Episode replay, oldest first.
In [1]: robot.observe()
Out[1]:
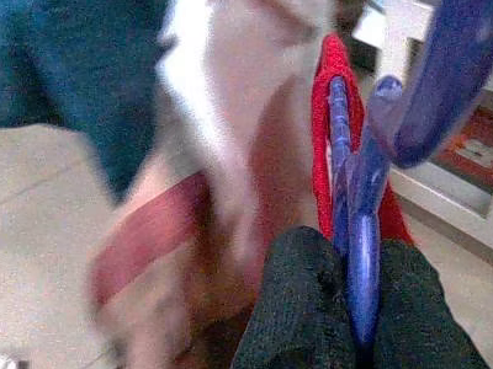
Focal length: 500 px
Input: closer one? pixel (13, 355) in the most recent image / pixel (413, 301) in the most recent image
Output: pixel (413, 301) in the most recent image
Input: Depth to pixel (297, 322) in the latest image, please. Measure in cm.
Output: 6.2 cm
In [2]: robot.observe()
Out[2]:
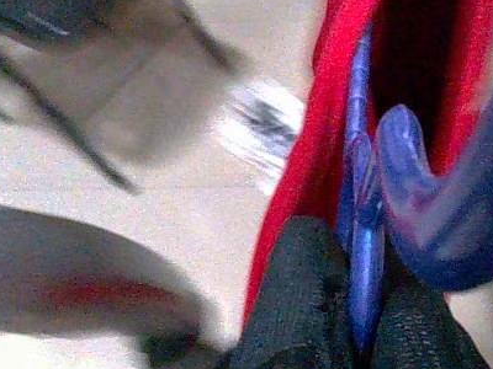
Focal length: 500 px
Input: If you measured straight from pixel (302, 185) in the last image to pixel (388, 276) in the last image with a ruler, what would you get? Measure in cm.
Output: 4.1 cm
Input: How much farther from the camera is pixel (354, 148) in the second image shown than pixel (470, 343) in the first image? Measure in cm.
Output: 2.5 cm
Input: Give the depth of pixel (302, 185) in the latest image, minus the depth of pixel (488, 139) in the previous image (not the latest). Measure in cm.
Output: -91.0 cm
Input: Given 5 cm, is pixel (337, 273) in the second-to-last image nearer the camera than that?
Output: no
